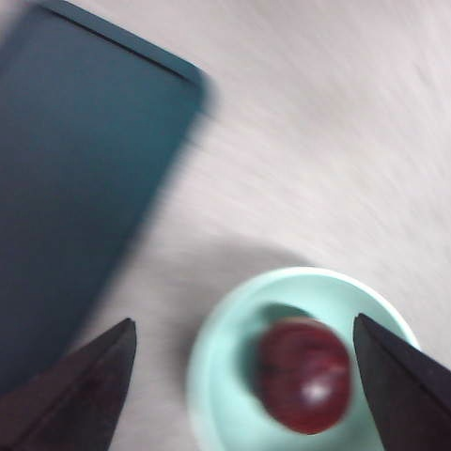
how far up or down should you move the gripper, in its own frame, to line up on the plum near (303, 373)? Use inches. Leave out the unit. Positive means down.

3.0

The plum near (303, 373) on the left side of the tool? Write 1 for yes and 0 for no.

0

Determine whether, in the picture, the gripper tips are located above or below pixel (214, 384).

above

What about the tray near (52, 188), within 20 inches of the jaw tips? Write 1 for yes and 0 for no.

1

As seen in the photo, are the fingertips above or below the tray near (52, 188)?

below

